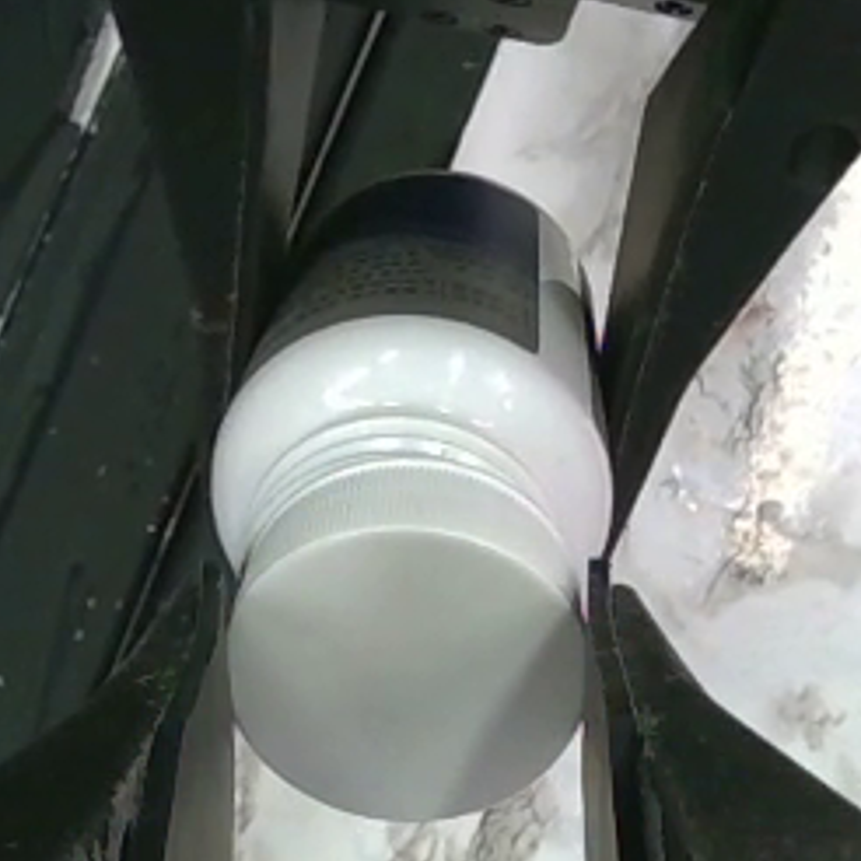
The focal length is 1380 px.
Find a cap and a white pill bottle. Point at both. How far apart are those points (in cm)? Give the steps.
Cap: at (411, 663), depth ≈ 14.3 cm
White pill bottle: at (411, 460), depth ≈ 14.7 cm
Gap in the image plane ≈ 2.1 cm
Depth gap = 14.7 − 14.3 = 0.4 cm
Distance = √(gap in the image plane² + depth gap²) = √(2.1² + 0.4²) = 2.1 cm
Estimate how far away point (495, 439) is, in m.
0.16
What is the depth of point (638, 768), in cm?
9.7
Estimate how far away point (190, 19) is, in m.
0.15
